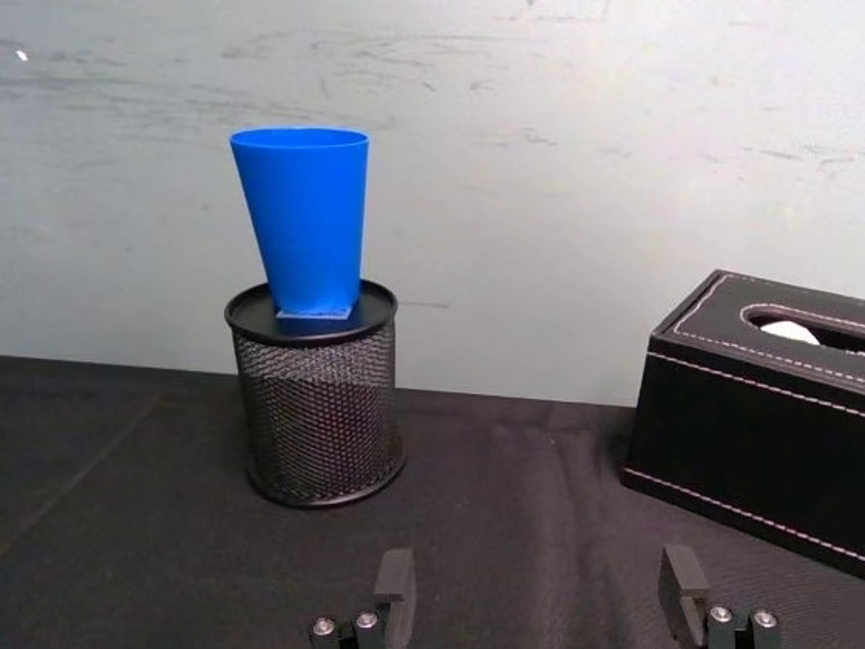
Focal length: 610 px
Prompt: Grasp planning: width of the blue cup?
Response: The width of the blue cup is 2.0 inches.

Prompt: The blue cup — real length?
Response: End to end, the blue cup spans about 3.7 inches.

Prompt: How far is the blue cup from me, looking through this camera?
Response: From where the picture was taken, the blue cup is about 10.3 inches away.

